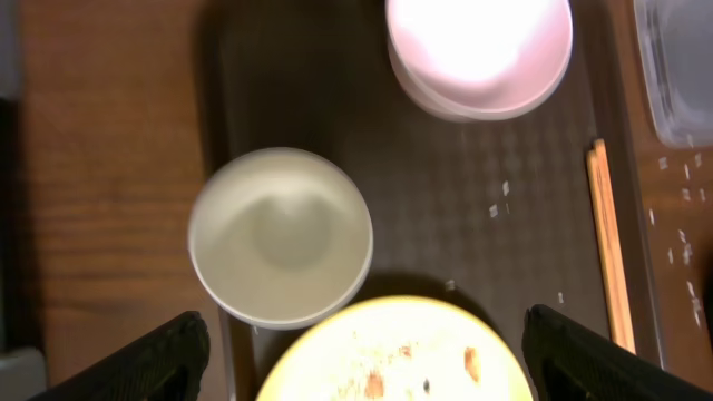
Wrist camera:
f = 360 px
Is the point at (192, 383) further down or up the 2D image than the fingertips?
down
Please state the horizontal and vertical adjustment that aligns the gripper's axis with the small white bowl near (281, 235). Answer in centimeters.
4.9 cm left, 4.9 cm down
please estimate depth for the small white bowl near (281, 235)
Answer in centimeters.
23.0 cm
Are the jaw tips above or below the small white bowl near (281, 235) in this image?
below
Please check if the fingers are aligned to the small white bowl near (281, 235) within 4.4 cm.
no
